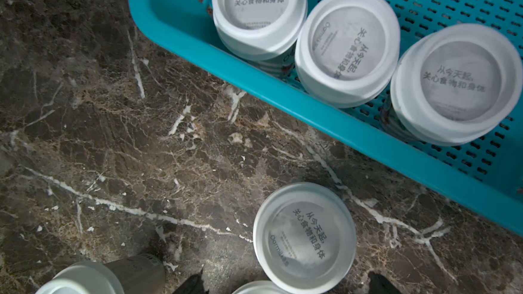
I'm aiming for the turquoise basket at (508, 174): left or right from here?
right
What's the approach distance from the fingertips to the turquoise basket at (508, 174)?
10.3 cm
